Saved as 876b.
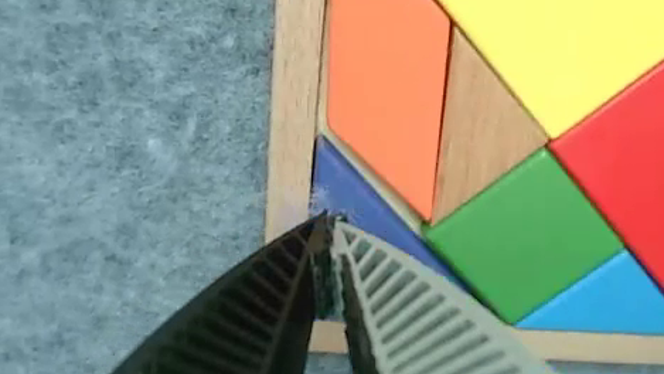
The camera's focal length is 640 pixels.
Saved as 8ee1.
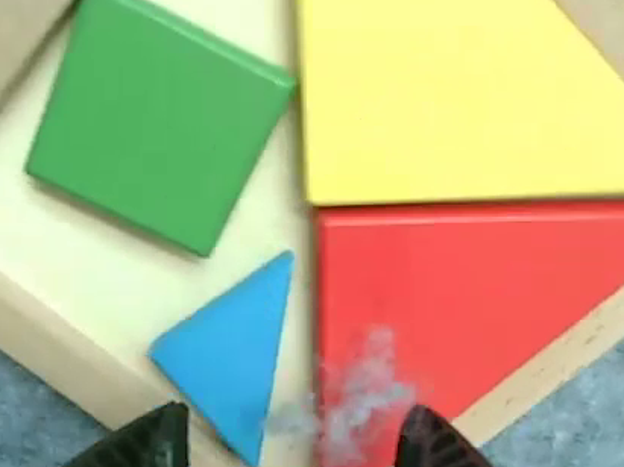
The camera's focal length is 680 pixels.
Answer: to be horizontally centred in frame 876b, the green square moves left.
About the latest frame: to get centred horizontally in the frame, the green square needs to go right.
